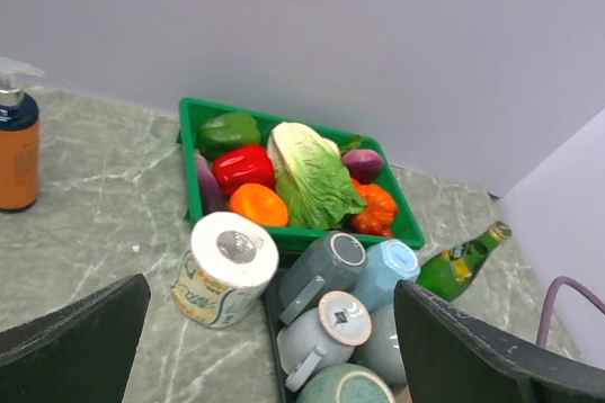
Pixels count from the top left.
Question: Hauling the orange soap bottle located at (6, 113) over to the roll, which side of the orange soap bottle located at (6, 113) is the trailing side, left or right?
[A] left
[B] right
Answer: [A] left

Question: Splitting the image with a vertical line between the roll and the orange soap bottle located at (6, 113), is the roll in the left or right part?
[A] left
[B] right
Answer: [B] right

